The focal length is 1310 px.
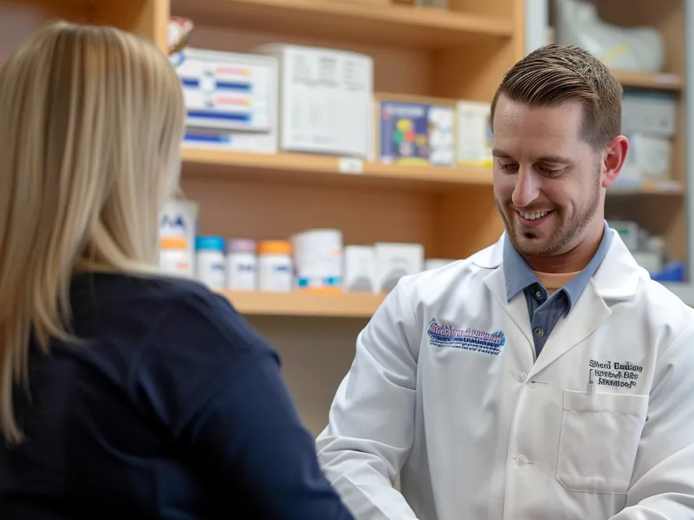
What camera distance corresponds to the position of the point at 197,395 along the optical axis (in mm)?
1136

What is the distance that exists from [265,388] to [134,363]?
0.11 metres

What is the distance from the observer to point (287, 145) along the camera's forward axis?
3363 millimetres

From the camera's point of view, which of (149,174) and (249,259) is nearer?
(149,174)

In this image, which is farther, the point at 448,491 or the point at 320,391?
the point at 320,391

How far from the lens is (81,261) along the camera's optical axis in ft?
3.88

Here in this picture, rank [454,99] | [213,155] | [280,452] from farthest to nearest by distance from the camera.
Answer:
1. [454,99]
2. [213,155]
3. [280,452]

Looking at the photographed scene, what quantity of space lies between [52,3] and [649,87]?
5.64ft

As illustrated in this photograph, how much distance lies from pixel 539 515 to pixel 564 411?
0.15m

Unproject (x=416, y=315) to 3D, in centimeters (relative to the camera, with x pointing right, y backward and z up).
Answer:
(11, -201, -9)

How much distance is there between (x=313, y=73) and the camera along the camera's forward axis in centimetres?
340

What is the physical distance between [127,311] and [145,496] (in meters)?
0.16

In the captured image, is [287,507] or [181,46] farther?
[181,46]

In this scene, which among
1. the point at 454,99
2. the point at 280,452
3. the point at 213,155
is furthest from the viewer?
the point at 454,99

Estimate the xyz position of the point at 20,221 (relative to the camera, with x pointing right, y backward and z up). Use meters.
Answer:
(-0.29, -1.17, 0.03)

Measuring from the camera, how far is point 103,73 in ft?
3.94

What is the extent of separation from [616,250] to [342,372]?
194 cm

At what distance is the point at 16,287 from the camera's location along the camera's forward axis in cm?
116

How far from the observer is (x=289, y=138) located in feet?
11.0

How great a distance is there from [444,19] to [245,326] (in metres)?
2.55

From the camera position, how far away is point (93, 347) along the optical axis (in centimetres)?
115

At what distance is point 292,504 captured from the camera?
3.76 feet

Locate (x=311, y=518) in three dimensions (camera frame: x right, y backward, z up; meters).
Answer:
(-0.03, -1.15, -0.23)
